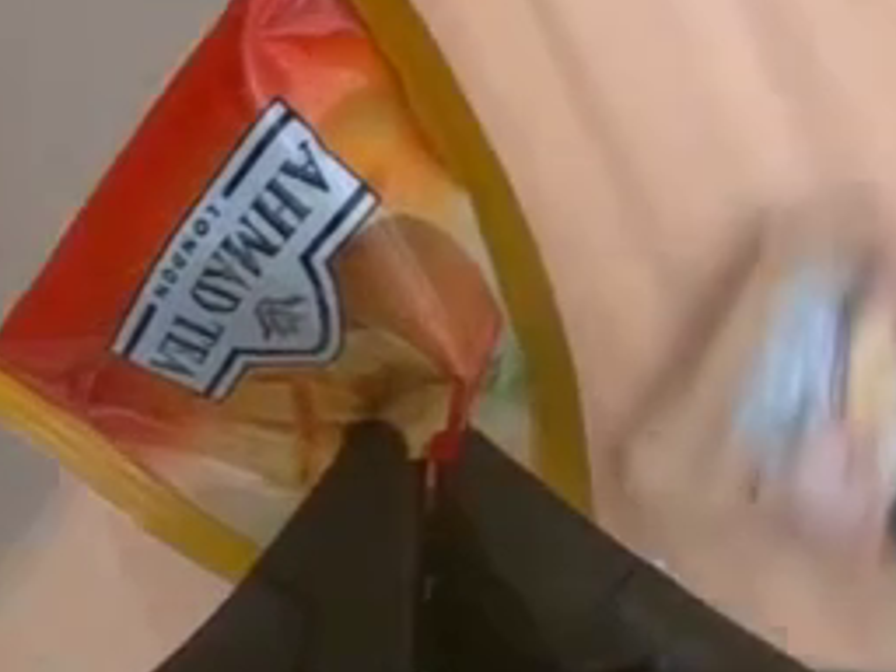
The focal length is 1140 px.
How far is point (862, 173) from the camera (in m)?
0.22
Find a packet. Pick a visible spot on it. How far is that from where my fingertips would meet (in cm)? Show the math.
Where the fingertips would meet: pixel (412, 478), depth: about 10.9 cm
Packet: pixel (292, 288), depth: about 10.4 cm
Ahead = object depth - fingertip depth = 10.4 - 10.9 = -0.5 cm
Right of the fingertips: about -1.1 cm
Down from the fingertips: about -1.8 cm
Distance = sqrt(ahead^2 + right^2 + down^2) = sqrt((-0.5)^2 + (-1.1)^2 + (-1.8)^2) = 2.2 cm
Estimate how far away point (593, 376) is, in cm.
21.3
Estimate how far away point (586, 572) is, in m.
0.07
